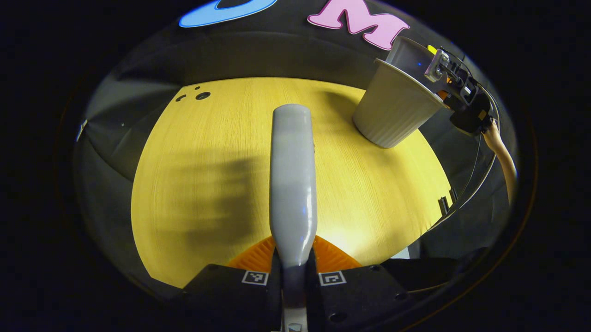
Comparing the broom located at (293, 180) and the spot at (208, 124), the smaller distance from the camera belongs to the broom located at (293, 180).
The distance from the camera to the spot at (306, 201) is 10.7 centimeters.
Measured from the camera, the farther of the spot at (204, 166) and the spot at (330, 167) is the spot at (330, 167).
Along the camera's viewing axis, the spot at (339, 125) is 38.2 centimeters out.
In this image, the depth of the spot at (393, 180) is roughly 32.5 centimeters.
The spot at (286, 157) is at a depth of 11.7 centimeters.
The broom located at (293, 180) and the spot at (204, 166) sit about 23.1 centimeters from each other.
